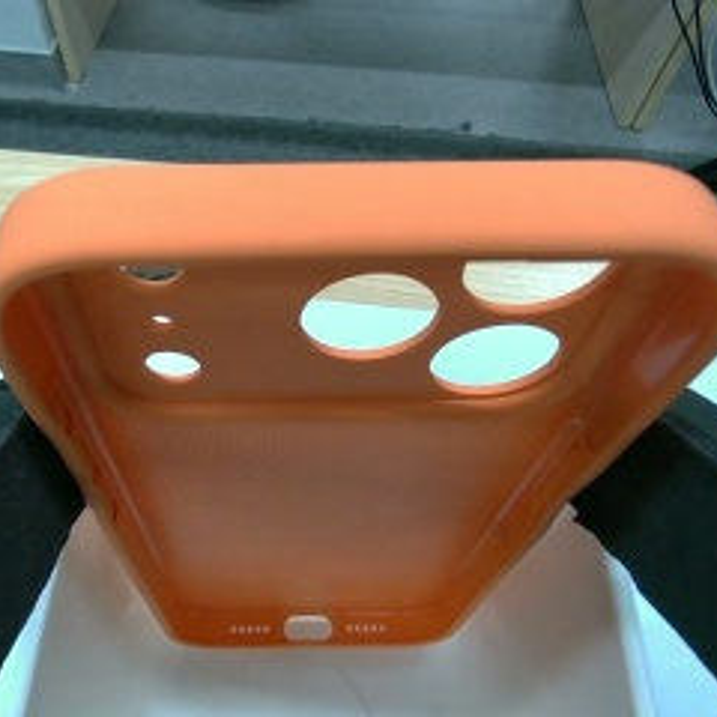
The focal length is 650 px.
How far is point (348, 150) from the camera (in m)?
1.279
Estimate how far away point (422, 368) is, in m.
0.078
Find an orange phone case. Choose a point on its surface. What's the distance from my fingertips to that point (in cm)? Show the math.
Where the fingertips would meet: at (322, 395), depth ≈ 11.2 cm
Orange phone case: at (327, 488), depth ≈ 10.0 cm
Ahead = object depth − fingertip depth = 10.0 − 11.2 = -1.2 cm
Right of the fingertips ≈ 0.0 cm
Down from the fingertips ≈ 1.3 cm
Distance = √(ahead² + right² + down²) = √((-1.2)² + 0.0² + 1.3²) = 1.8 cm
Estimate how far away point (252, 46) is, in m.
1.464
